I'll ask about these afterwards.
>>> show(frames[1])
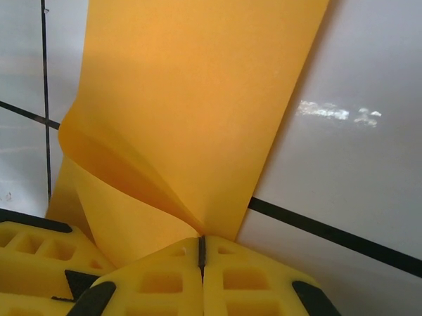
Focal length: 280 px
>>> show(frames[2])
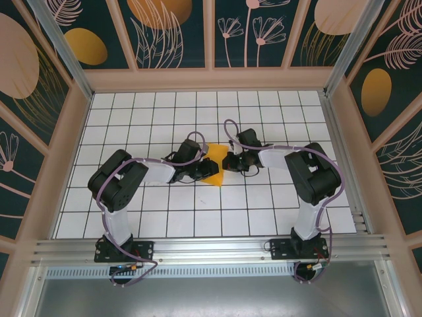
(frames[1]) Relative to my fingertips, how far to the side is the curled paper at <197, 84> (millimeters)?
2 left

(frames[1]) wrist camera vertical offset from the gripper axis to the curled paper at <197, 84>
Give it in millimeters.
52 up

